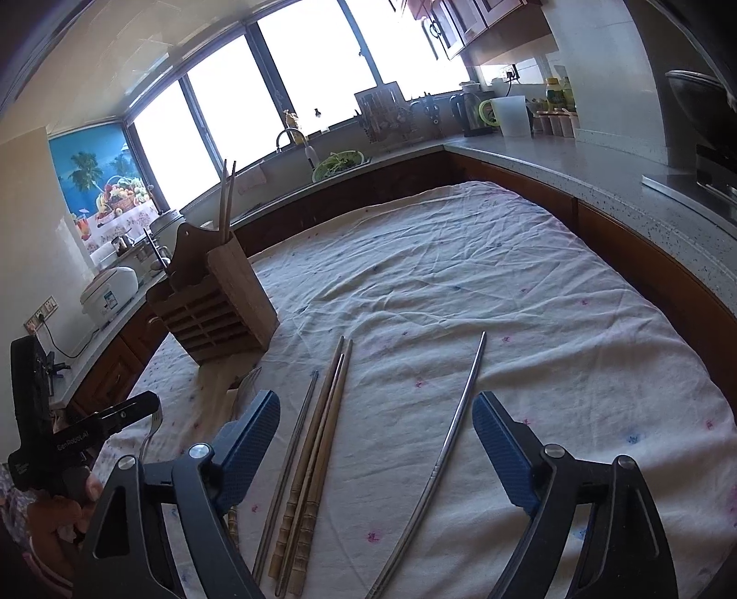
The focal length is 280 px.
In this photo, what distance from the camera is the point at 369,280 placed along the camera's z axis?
0.38 metres

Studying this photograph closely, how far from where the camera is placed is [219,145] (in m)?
1.64

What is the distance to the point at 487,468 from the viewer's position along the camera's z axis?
143 millimetres

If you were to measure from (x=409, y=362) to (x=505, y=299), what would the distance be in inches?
4.42

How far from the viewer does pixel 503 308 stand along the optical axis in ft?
0.80

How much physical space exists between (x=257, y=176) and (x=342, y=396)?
1868 mm

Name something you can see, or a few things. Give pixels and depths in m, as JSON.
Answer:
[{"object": "single curved metal chopstick", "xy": [454, 429], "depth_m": 0.174}, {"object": "holder", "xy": [217, 300], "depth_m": 0.289}]

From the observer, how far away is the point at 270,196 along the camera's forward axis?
5.583 feet

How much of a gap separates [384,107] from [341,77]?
55.0 cm

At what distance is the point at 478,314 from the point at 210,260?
0.28 metres

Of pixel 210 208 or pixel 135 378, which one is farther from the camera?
pixel 210 208

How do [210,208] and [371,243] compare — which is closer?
[371,243]

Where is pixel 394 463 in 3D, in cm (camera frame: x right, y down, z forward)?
(1.3, 9.8, 17.0)

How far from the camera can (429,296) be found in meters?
0.30

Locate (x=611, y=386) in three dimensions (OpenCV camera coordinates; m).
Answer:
(0.166, 0.049, 0.142)

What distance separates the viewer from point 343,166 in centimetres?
135.2

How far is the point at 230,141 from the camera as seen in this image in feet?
5.36

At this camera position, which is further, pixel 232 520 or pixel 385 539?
pixel 232 520
